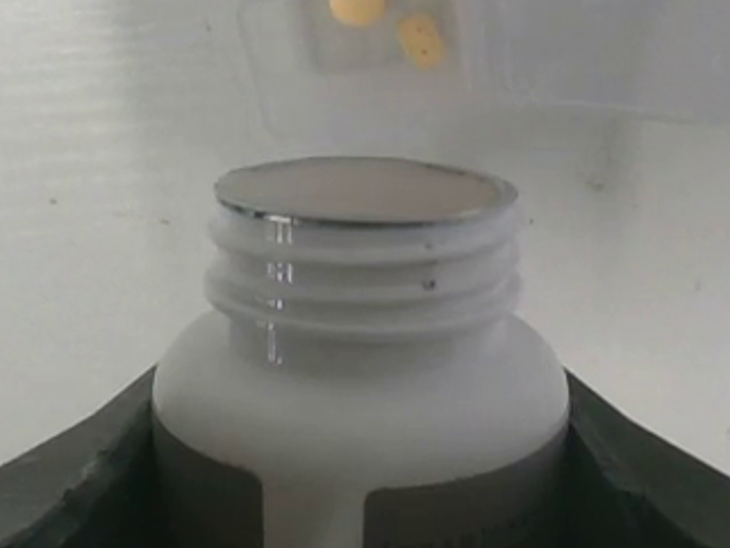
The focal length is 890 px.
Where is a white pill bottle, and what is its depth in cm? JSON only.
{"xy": [362, 412], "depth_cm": 9.0}
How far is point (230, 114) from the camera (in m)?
0.18
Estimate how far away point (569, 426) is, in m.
0.10
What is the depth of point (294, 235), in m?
0.09
